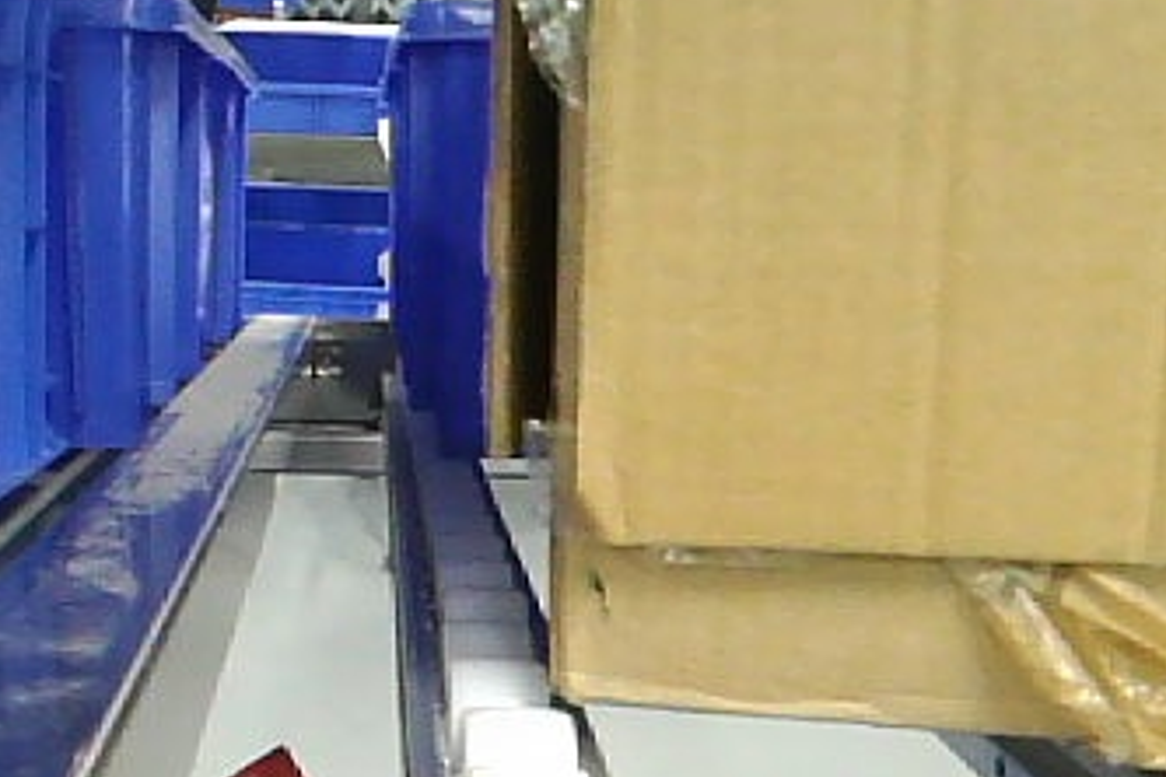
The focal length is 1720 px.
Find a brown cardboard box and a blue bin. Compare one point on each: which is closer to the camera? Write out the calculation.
Brown cardboard box: pixel (1031, 159), depth: about 32.0 cm
Blue bin: pixel (439, 71), depth: about 63.9 cm
Compare the depths: 32.0 < 63.9
Closer: brown cardboard box
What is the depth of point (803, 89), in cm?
32.3
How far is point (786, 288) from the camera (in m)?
0.333
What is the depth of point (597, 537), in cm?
35.4
